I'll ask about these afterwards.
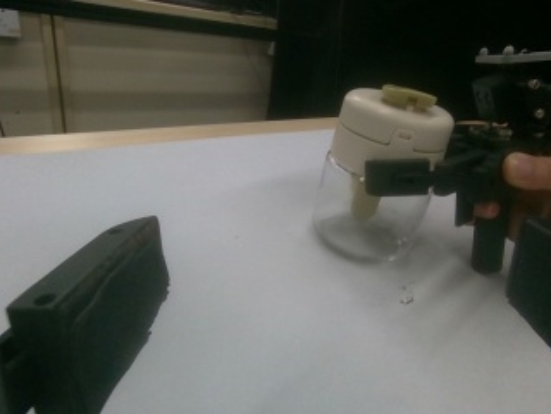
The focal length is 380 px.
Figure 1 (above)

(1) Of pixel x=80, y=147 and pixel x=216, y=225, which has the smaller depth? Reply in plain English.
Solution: The nearer one is pixel x=216, y=225.
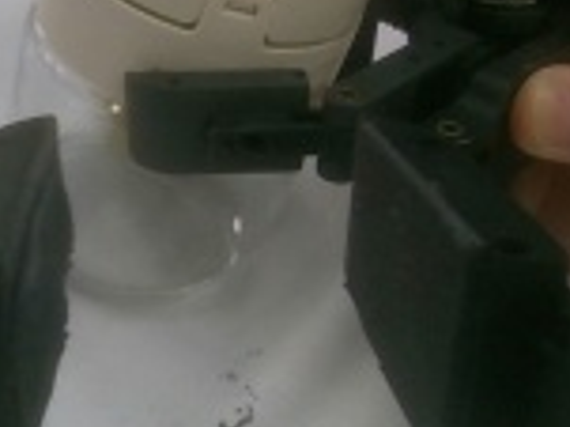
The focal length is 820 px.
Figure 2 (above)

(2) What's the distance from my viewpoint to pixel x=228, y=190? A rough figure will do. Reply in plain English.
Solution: Pixel x=228, y=190 sits about 21 cm away.
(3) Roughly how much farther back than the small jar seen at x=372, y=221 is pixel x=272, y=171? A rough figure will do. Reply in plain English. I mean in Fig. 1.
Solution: Depth difference is 14 cm.
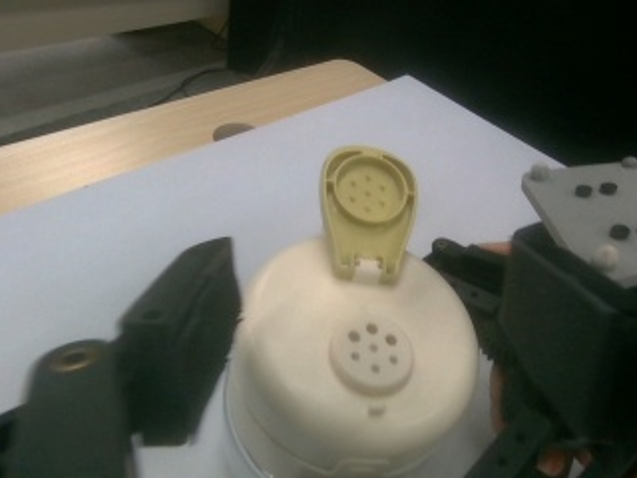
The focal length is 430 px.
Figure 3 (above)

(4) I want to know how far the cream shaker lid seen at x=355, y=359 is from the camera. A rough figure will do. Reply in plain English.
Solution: It's roughly 12 cm from the lens.
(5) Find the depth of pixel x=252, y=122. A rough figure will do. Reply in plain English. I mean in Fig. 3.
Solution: It's about 45 cm away.
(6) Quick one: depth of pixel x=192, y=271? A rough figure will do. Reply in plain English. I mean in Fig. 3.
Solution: 9 cm from the camera.
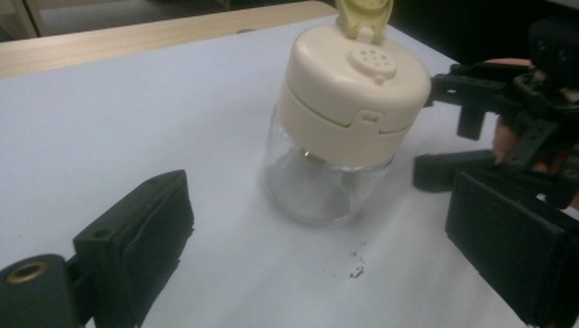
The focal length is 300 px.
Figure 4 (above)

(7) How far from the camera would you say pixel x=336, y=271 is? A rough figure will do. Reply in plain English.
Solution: Pixel x=336, y=271 sits about 20 cm away.
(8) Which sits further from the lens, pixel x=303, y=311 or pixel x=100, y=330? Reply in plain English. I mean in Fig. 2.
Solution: Looks like pixel x=303, y=311.
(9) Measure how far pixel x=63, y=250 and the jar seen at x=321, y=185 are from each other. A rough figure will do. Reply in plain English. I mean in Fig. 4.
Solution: About 16 cm, straight-line.
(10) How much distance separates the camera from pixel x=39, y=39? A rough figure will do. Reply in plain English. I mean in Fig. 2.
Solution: Around 19 cm.
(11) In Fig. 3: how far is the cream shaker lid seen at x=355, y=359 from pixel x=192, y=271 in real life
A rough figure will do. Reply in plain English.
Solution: About 6 cm.
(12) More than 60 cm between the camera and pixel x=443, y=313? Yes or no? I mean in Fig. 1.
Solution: no
